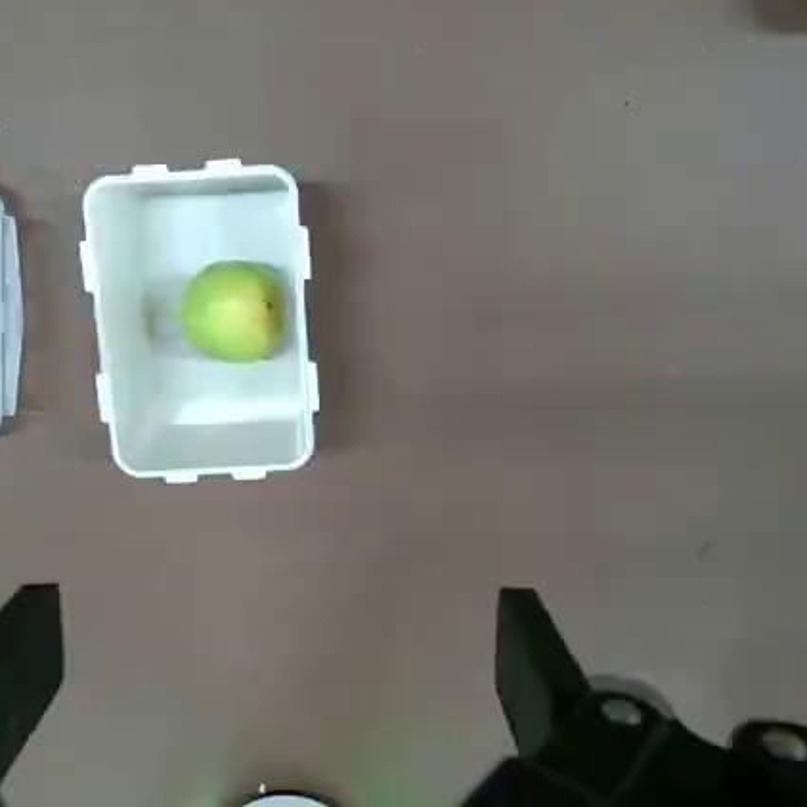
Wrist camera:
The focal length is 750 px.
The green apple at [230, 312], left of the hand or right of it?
Left
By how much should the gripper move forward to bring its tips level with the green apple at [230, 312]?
41.4 centimeters
